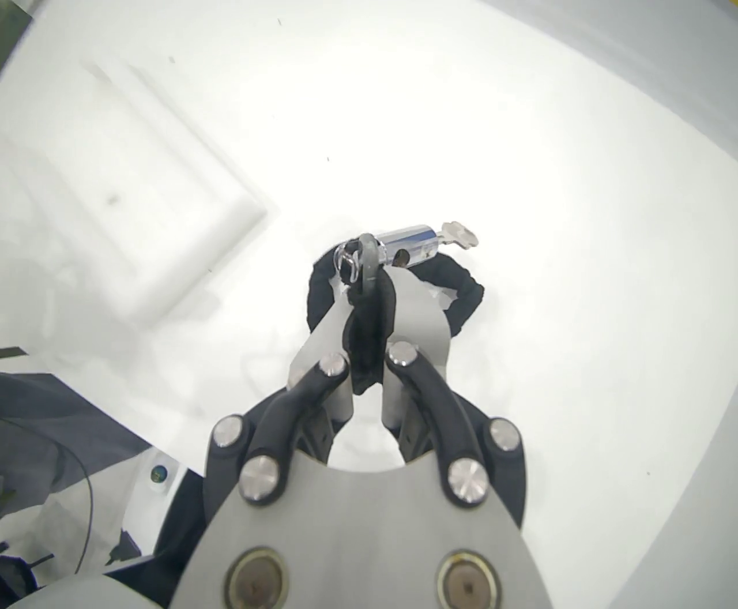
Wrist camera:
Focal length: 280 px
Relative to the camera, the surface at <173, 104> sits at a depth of 28.6 cm.
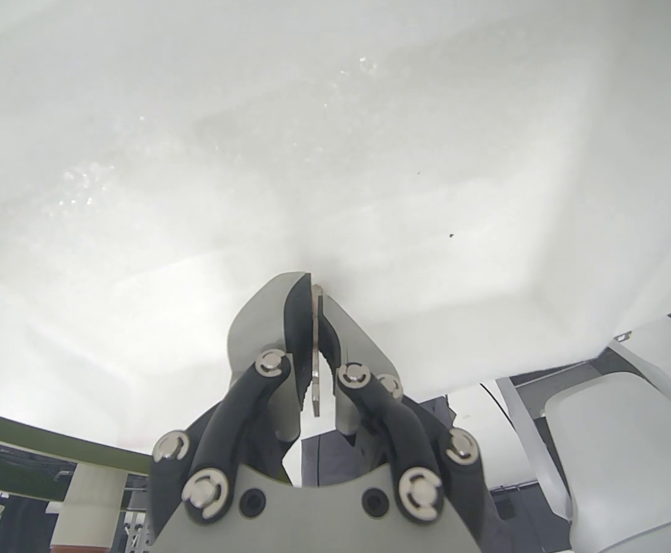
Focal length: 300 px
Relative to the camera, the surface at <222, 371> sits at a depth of 16.4 cm.
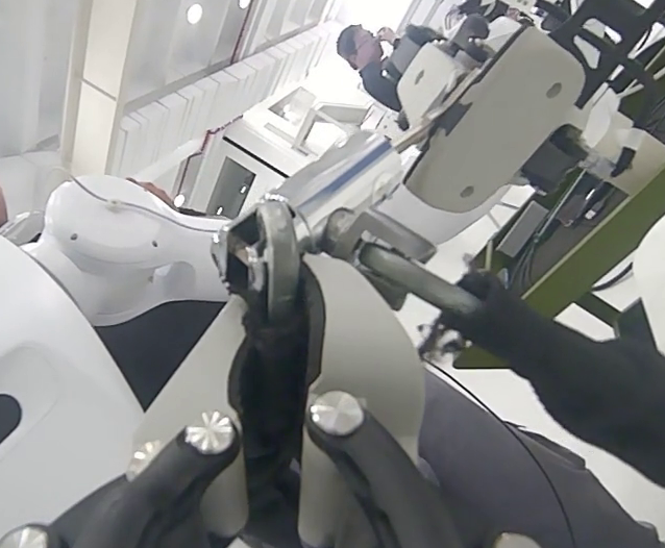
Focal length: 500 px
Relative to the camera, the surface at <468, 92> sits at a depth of 15.3 cm.
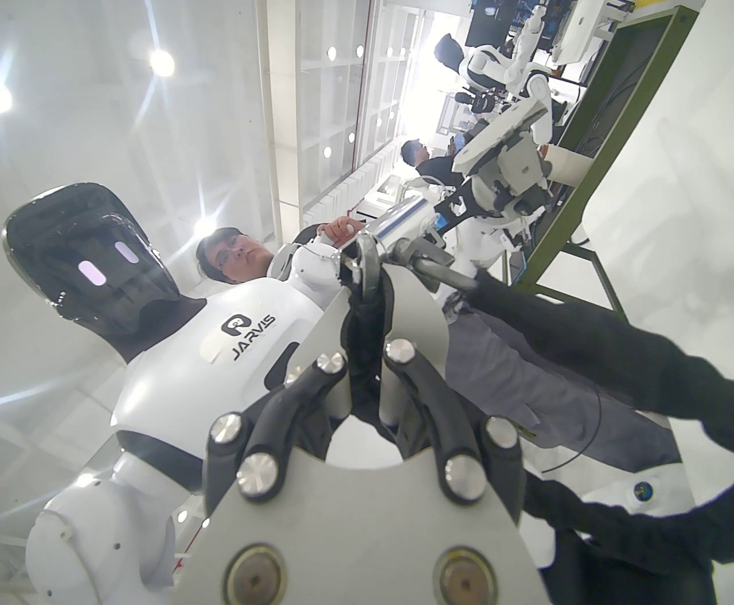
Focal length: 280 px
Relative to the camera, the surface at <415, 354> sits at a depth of 8.5 cm.
